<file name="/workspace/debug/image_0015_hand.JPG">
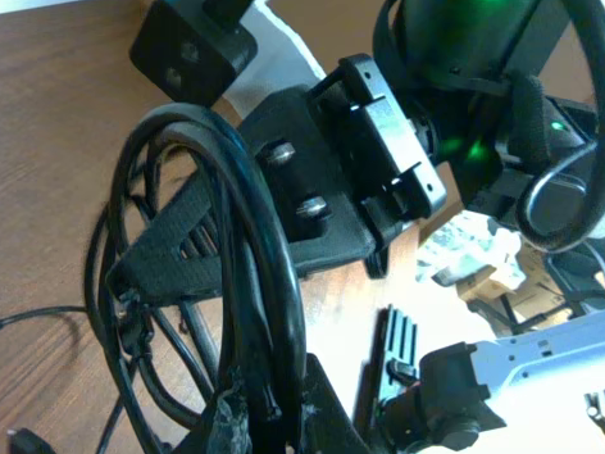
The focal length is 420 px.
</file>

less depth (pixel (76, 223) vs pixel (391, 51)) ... pixel (391, 51)
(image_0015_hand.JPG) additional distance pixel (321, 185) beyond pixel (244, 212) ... 0.049 metres
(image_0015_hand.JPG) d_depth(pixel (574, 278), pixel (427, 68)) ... 2.138 metres
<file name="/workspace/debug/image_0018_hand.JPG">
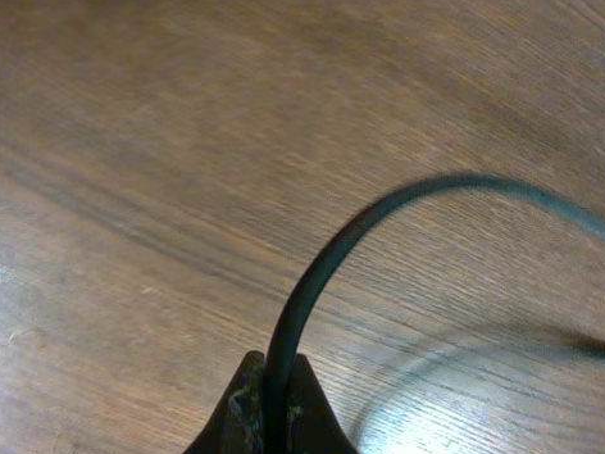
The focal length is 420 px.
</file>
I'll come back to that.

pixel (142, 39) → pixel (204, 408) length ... 0.158 metres
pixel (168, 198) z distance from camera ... 0.168 metres
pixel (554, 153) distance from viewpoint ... 0.187 metres
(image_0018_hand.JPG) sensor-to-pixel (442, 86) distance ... 0.176 metres
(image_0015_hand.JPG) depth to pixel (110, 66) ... 0.675 metres
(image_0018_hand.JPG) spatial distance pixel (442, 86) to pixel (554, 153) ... 0.060 metres
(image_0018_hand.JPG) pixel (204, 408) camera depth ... 0.184 metres
